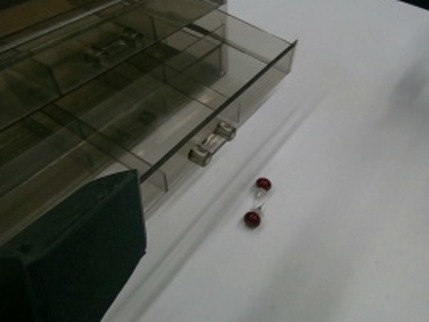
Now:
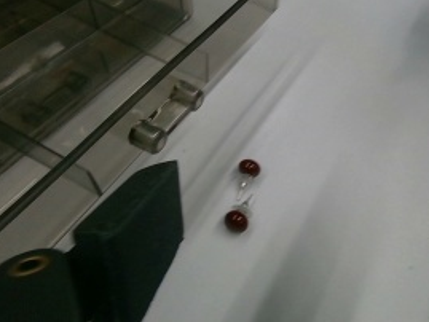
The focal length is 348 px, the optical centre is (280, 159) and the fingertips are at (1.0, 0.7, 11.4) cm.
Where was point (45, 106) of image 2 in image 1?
[127, 133]
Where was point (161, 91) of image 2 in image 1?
[209, 127]
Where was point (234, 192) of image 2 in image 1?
[251, 200]
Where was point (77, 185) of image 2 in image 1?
[150, 183]
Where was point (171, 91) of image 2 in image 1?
[215, 127]
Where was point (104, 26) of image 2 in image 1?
[169, 81]
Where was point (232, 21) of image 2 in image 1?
[259, 81]
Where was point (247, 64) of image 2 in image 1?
[267, 109]
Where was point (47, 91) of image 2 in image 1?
[128, 123]
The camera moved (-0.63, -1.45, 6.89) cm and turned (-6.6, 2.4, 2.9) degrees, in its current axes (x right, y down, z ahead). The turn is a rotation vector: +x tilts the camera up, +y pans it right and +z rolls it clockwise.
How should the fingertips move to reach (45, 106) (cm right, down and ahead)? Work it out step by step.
Match in image 1: (127, 133)
Lens distortion: small
Corrected for the turn = (127, 133) rotated by (6.6, -2.4, -2.9) degrees = (105, 100)
Shift in x = 105 - 45 = 60 px
Pixels from centre = 105 - 280 = -175 px
Depth = (focal length * move right - pixels from centre * move ahead) / shift = (348 * (-0.63) - (-175) * 6.89) / 60 = (-219.24 - (-1205.75)) / 60 = 986.51 / 60 = 16.4 cm
Right of the camera: about -11.2 cm
Down from the camera: about -2.6 cm
From the fingertips = (right, down, depth) - fingertips = (-11.2, -2.6, 16.4) - (1.0, 0.7, 11.4) = (-12.2, -3.3, 5.0) cm
Between the fingers? no
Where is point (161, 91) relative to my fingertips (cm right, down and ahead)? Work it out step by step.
Match in image 1: (209, 127)
Lens distortion: small
Corrected for the turn = (209, 127) rotated by (6.6, -2.4, -2.9) degrees = (190, 90)
Shift in x = 190 - 161 = 29 px
Pixels from centre = 190 - 280 = -90 px
Depth = (focal length * move right - pixels from centre * move ahead) / shift = (348 * (-0.63) - (-90) * 6.89) / 29 = (-219.24 - (-620.1)) / 29 = 400.86 / 29 = 13.8 cm
Right of the camera = (x - centre x) * depth / focal length = (161 - 280) * 13.8 / 348 = -4.7 cm
Down from the camera = (y - centre y) * depth / focal length = (91 - 159) * 13.8 / 348 = -2.7 cm
From the fingertips = (right, down, depth) - fingertips = (-4.7, -2.7, 13.8) - (1.0, 0.7, 11.4) = (-5.7, -3.4, 2.4) cm
Between the fingers? no
